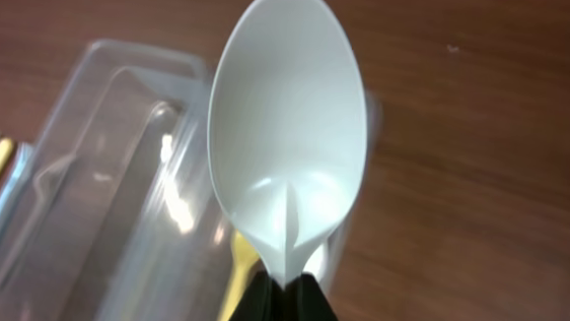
Give an estimate of the distance between the point at column 191, row 310 and the point at column 532, row 131. Measure in cm. Just the number.
=> 35.9
Seen from the camera, which is farther off, the point at column 67, row 124 or the point at column 191, row 310?
=> point at column 67, row 124
Quick one: the point at column 413, row 252 nearer the lens than the point at column 196, row 155?
=> Yes.
For my depth test, please say which of the point at column 532, row 131 and the point at column 119, row 182 is the farther object.
=> point at column 119, row 182
Quick check: how far is the point at column 67, row 124 from the point at column 413, row 252 in cm? Just the number.
=> 42.3
